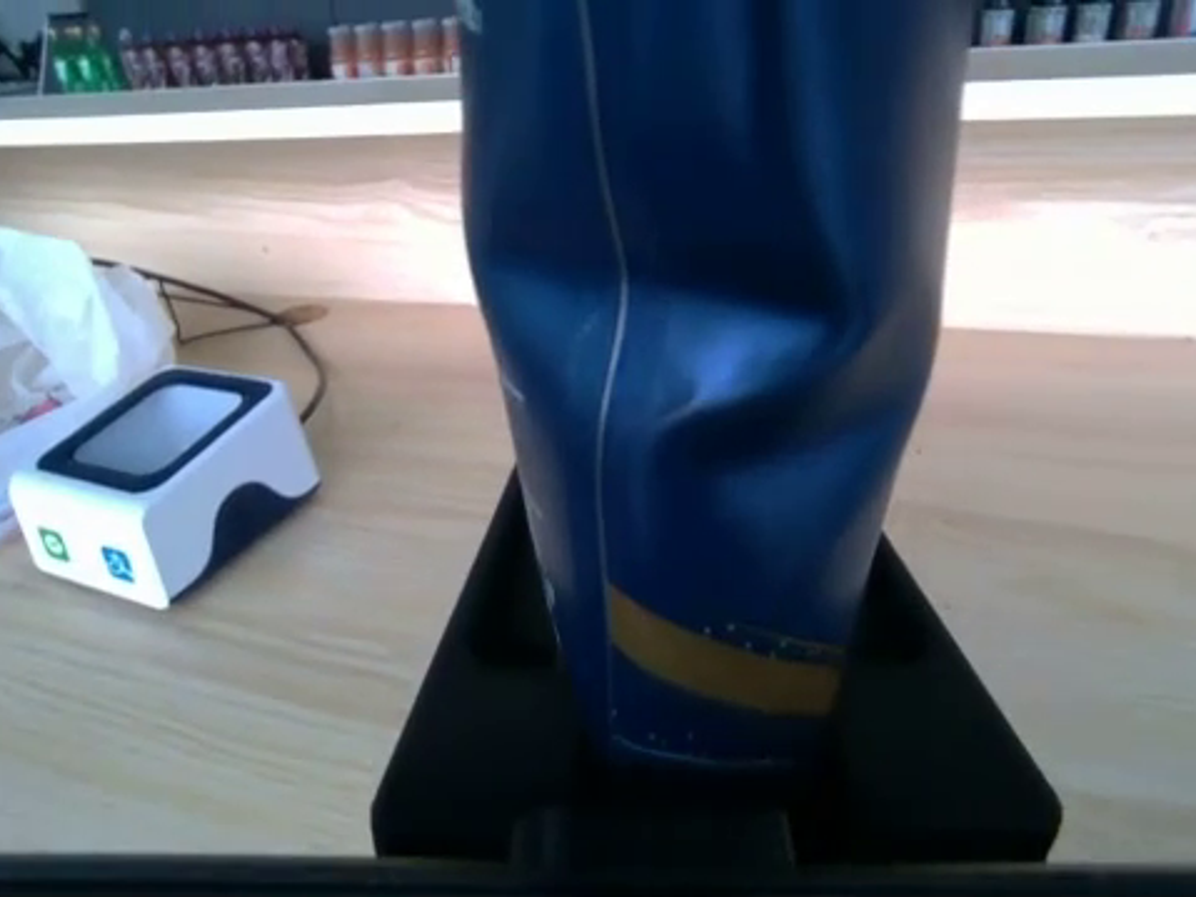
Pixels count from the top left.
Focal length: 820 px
Query: How wide must the gripper open to fit around the scanner box in inches?
Result: 5.6 inches
